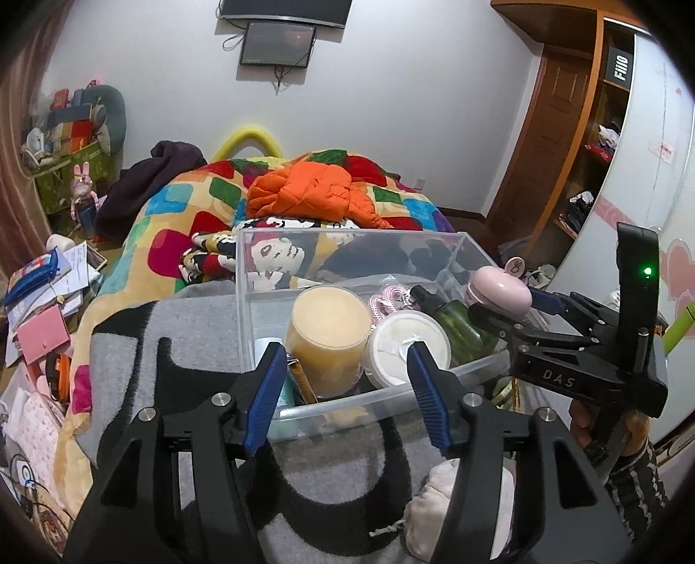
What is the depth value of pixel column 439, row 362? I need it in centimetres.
18.8
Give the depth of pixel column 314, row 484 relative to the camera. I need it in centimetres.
14.1
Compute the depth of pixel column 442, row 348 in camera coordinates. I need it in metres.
0.194
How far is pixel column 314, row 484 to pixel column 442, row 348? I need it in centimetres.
14.0
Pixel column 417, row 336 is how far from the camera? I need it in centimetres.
19.5
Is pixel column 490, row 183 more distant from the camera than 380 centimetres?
no
